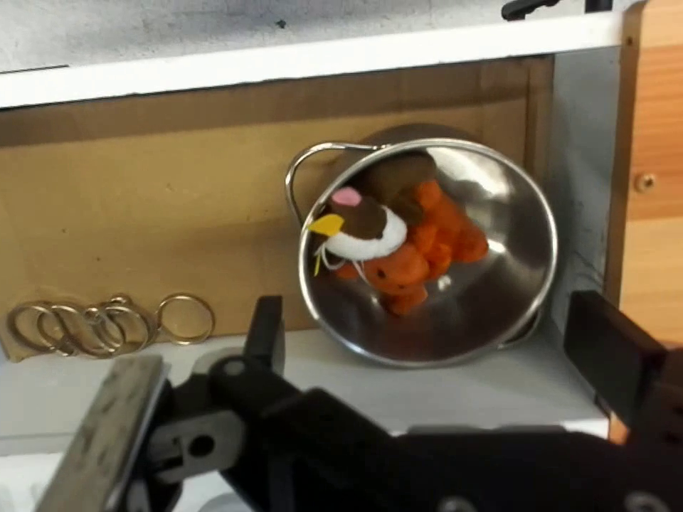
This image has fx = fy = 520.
Prompt: Tell me how far into the scene the point at <332, 62> sits, measured from the camera. I need it in millimeters. No need to be exact.
Response: 191 millimeters

Prompt: Tell me how far into the scene the point at <487, 115> sits, measured from the camera. I need it in millimeters. No need to be exact.
Response: 265 millimeters

Prompt: Tell me how far into the scene the sink at pixel <313, 62> sits, measured from the camera. I need it in millimeters. No need to be exact.
Response: 191 millimeters

Prompt: Tell me how far into the scene the point at <141, 116> sits, measured from the camera. I need it in millimeters. No need to be exact.
Response: 269 millimeters

Prompt: Tell me how far into the scene the point at <642, 144> sits, measured from the camera. I need it in millimeters. No need to be exact.
Response: 185 millimeters

Prompt: Tell me how far into the scene the point at <573, 24> sits, measured from the camera. I need it in millimeters. No need to be exact.
Response: 185 millimeters

Prompt: how far between the point at <487, 115> and the sink at pixel <313, 62>
I need it in millimeters. No need to be exact.
Response: 112 millimeters

